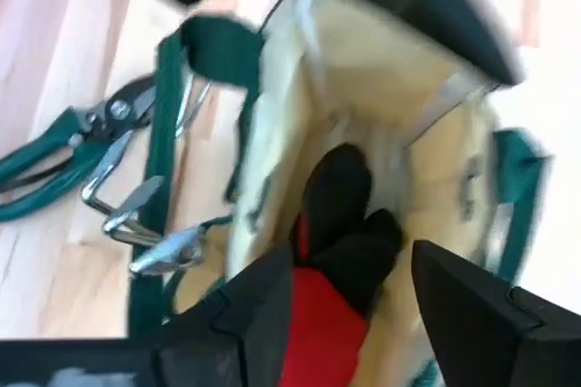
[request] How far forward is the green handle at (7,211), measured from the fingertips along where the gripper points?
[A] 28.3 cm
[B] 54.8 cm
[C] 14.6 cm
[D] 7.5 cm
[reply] [C]
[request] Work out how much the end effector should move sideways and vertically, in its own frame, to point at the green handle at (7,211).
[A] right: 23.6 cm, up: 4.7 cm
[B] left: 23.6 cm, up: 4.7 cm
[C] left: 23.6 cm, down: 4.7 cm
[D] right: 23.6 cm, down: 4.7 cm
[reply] [C]
